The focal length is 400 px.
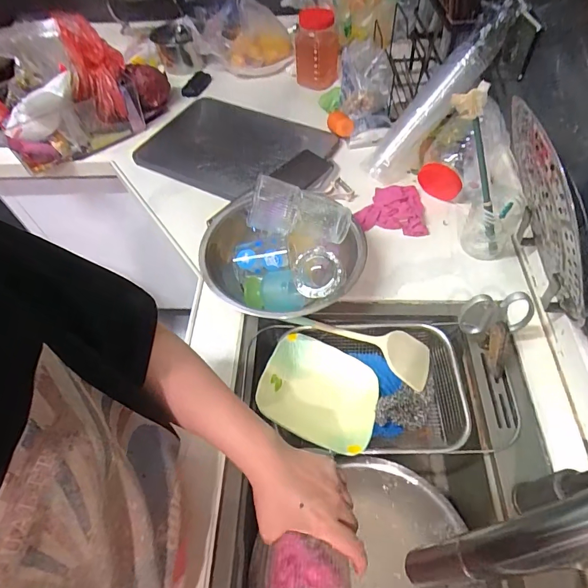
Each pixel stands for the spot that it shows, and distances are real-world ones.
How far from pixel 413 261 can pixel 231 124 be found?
0.610m

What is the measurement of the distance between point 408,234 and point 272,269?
30.2 cm

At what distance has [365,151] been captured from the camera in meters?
0.955

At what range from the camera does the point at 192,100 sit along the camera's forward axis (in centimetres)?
114.6

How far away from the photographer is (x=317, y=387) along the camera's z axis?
67.3cm

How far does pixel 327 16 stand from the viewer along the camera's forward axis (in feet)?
3.519

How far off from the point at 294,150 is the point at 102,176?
1.715 ft

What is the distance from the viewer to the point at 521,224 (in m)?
0.681

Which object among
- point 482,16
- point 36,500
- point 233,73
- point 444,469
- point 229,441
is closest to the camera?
point 36,500

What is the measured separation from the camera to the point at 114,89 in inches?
39.61

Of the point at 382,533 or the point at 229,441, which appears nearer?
the point at 229,441

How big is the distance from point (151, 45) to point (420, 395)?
1.300 meters

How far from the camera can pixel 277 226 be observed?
0.691 meters

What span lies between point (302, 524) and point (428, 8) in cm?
121.5

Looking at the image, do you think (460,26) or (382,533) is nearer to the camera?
(382,533)

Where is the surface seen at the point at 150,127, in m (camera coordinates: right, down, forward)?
(-0.391, -0.454, 1.089)

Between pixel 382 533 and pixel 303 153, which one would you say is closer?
pixel 382 533

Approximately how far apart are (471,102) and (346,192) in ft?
0.970

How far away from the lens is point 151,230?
113.1 centimetres

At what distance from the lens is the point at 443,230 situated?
80.8 centimetres

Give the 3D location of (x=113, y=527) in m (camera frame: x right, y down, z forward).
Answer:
(-0.138, 0.179, 0.307)

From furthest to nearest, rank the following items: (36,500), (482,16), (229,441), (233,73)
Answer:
(233,73)
(482,16)
(229,441)
(36,500)

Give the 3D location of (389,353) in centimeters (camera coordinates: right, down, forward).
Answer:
(15.9, 9.9, 66.3)
